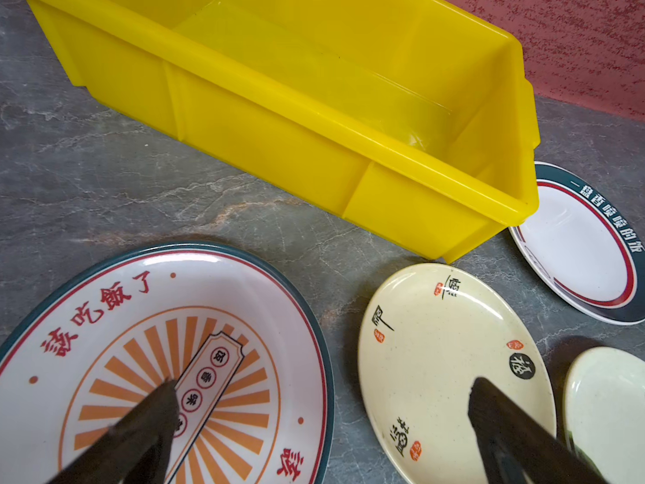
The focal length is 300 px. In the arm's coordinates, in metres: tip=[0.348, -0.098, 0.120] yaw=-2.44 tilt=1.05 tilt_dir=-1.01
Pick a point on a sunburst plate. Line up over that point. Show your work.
Sunburst plate: pixel (110, 313)
Going straight down, the gripper lands at: (279, 414)
Offset right in the image ≈ -0.107 m
Offset up in the image ≈ 0.050 m
Image right, in the arm's axes = (cos(yaw), sin(yaw)) = (cos(-2.44), sin(-2.44)) = (-0.764, -0.645)
Image up, in the arm's axes = (-sin(yaw), cos(yaw)) = (0.645, -0.764)
Move = offset right · image right + offset up · image up = -0.107 · (-0.764, -0.645) + 0.050 · (0.645, -0.764) = (0.114, 0.031) m
Goal = tip + move = (0.348, -0.098) + (0.114, 0.031) = (0.462, -0.067) m
Length of the move = √(0.114² + 0.031²) = 0.118 m
Already lined up (within 0.02 m)? 0.118 ≥ 0.02, so no
